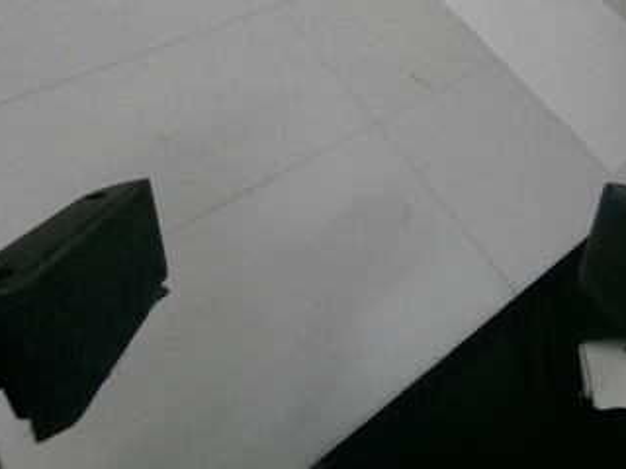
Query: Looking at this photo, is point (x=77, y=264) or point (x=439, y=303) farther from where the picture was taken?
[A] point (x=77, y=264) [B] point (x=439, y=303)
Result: B
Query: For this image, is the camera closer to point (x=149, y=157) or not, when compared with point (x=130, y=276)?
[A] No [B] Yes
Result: A
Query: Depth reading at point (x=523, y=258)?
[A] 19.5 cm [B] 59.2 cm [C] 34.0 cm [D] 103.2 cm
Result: A
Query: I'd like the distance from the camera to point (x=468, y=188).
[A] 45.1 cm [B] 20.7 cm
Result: B
